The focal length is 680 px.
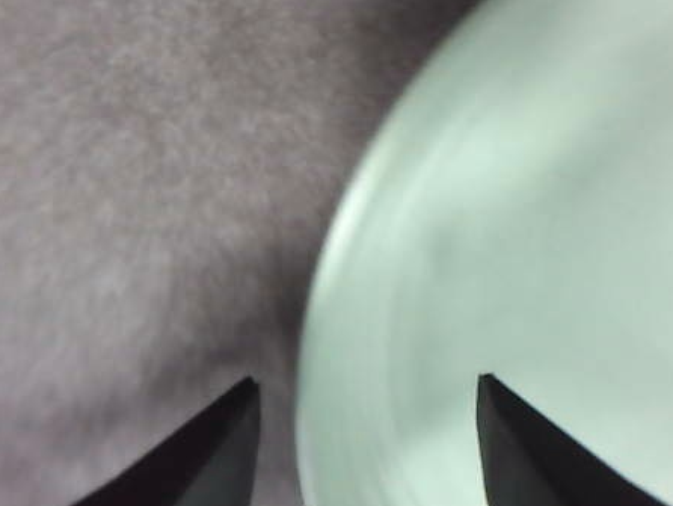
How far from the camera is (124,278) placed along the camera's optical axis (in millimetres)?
135

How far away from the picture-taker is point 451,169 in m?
0.14

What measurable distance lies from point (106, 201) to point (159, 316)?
0.083 ft

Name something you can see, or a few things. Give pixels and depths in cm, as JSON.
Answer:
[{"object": "green plate", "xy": [596, 224], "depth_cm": 14.8}]

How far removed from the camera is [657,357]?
0.531 feet

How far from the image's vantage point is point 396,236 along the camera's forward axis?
136 mm

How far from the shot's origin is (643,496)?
0.272ft

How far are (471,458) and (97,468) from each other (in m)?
0.08

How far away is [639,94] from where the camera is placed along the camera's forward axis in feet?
0.46

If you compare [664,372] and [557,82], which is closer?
[557,82]

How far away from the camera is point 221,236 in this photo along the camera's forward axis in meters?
0.14

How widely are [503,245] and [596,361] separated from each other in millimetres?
40

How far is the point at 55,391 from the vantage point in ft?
0.46

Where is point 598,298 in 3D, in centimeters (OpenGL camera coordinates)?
(6.0, -1.0, -15.4)

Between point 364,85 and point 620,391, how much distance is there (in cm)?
9.6

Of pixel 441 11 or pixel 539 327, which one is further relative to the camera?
pixel 539 327

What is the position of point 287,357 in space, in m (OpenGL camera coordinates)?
(-0.010, -0.022, -0.147)
